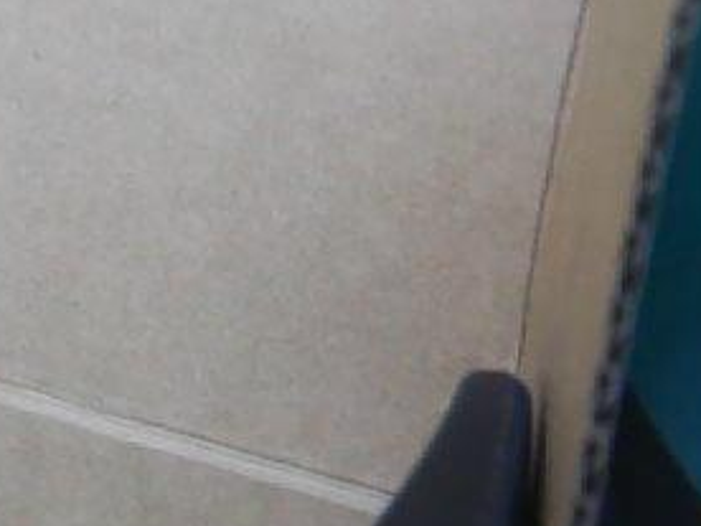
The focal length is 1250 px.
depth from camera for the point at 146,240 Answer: 19 centimetres
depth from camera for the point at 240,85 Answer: 17 centimetres
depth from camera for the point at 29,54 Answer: 18 centimetres
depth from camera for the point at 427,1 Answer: 16 centimetres
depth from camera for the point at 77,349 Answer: 20 centimetres
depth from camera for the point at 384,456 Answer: 18 centimetres
